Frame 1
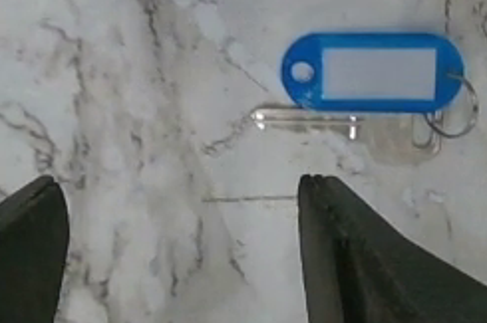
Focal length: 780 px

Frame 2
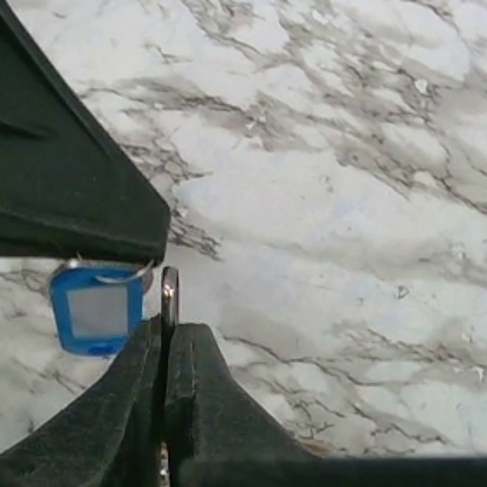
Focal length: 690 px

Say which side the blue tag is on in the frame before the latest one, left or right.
Right.

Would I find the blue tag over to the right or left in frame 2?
Left.

